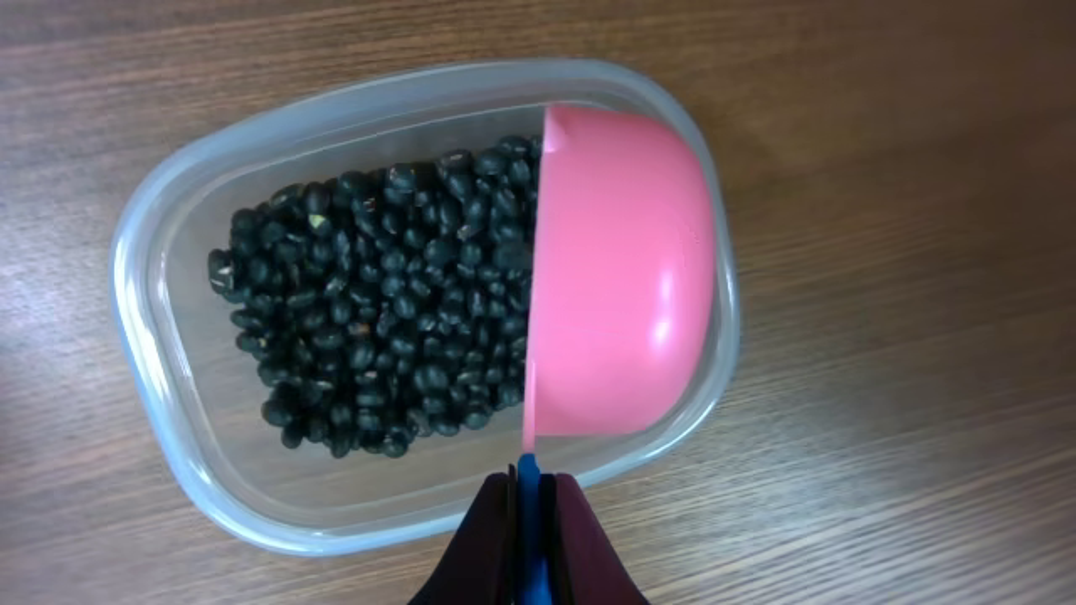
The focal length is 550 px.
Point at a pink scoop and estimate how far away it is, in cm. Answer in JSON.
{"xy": [622, 293], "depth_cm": 9.6}
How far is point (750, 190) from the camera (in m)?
0.234
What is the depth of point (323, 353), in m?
0.181
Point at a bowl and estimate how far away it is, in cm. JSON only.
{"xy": [363, 488], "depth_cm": 22.1}
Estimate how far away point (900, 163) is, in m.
0.245
